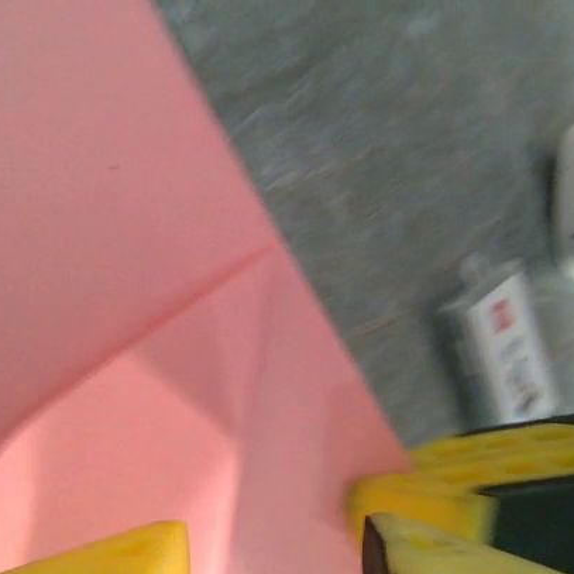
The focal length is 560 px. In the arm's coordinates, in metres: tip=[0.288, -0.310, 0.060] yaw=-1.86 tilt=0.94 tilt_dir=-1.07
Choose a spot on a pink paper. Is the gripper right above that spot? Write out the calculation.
Pink paper: at (82, 349)
Where the gripper would land: (149, 518)
Gap right in the image: about -0.015 m
Gap up in the image: about 0.037 m
Image right, in the arm's axes = (cos(yaw), sin(yaw)) = (cos(-1.86), sin(-1.86)) = (-0.285, -0.958)
Image up, in the arm's axes = (-sin(yaw), cos(yaw)) = (0.958, -0.285)
Move = gap right * image right + gap up * image up = -0.015 * (-0.285, -0.958) + 0.037 * (0.958, -0.285) = (0.040, 0.004) m
Goal = tip + move = (0.288, -0.310) + (0.040, 0.004) = (0.328, -0.306) m
Length of the move = sqrt(0.040^2 + 0.004^2) = 0.040 m
Lined up (within 0.02 m)? 0.040 >= 0.02, so no
